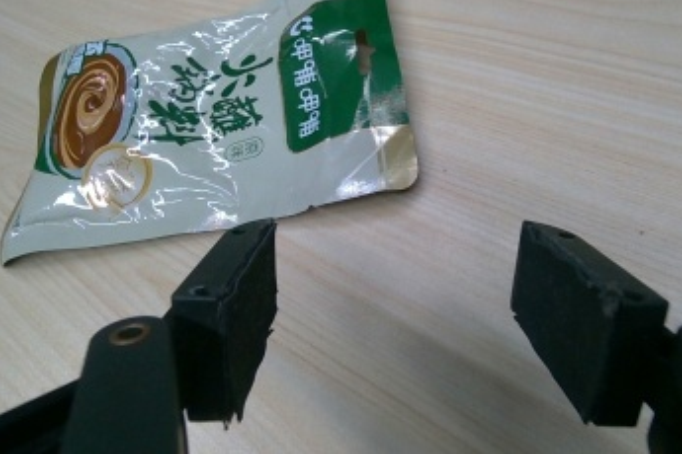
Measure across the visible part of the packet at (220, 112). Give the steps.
Actual size: about 15.6 cm
Edges: (38, 149), (399, 77)
Apparent size = sqrt((399 - 38)^2 + (149 - 77)^2) = 368 px
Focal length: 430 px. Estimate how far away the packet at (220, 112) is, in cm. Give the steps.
Depth = focal length * actual size / apparent size = 430 * 15.6 / 368 = 18.2 cm
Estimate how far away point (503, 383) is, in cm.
12.3
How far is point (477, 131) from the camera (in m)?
0.161
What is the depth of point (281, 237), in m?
0.161
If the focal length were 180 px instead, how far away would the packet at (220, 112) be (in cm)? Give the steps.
Depth = focal length * actual size / apparent size = 180 * 15.6 / 368 = 7.6 cm
